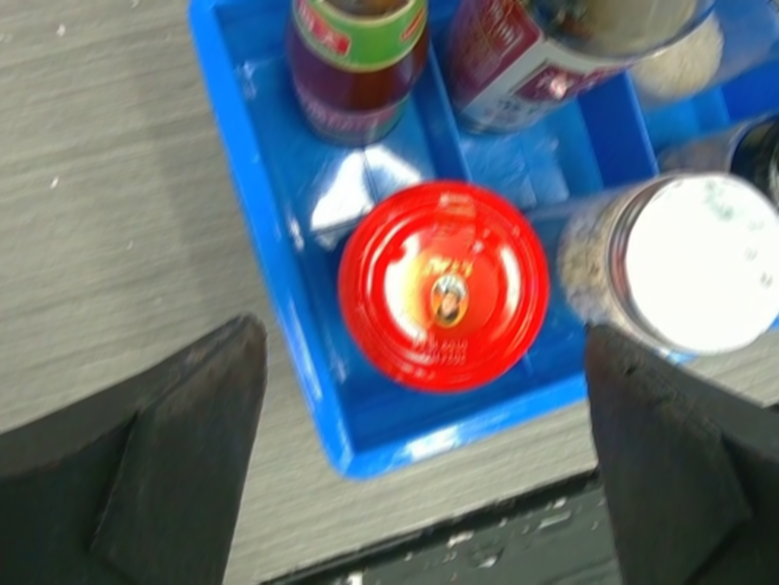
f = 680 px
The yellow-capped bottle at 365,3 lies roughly 8.8 cm from the fingertips.
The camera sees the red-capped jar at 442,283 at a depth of 21.0 cm.
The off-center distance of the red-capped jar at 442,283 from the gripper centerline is 0.5 cm right.
